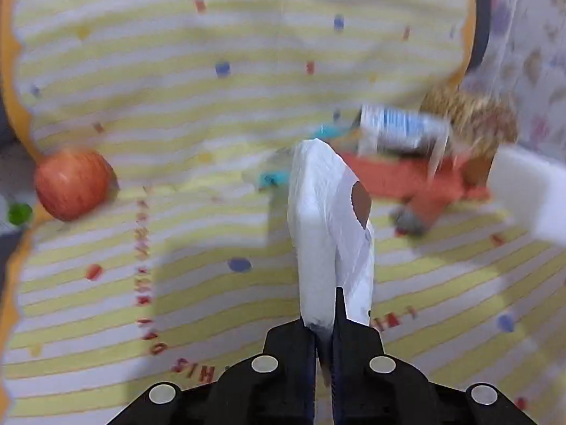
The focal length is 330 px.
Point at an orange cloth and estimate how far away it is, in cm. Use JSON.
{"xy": [419, 185], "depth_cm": 30.6}
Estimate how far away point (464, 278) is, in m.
0.225
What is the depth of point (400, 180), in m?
0.310
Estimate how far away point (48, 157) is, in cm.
22.8
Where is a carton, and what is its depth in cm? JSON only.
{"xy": [400, 129], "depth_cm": 36.9}
